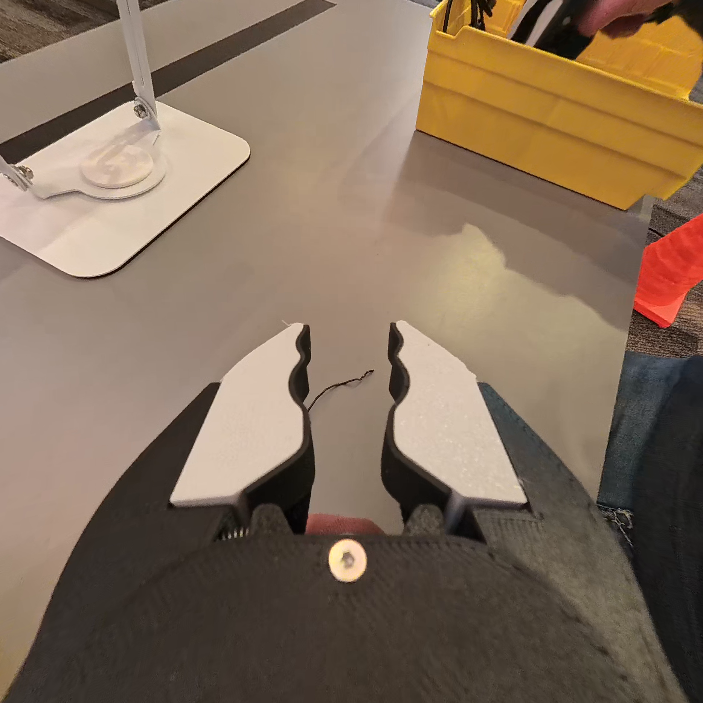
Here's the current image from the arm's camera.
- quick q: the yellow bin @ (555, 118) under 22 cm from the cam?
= nope
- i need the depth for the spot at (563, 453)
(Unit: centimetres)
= 22.3
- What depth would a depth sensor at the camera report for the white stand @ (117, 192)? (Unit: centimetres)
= 28.1
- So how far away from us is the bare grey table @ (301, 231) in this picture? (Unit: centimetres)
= 29.3
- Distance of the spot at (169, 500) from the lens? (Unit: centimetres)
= 6.1
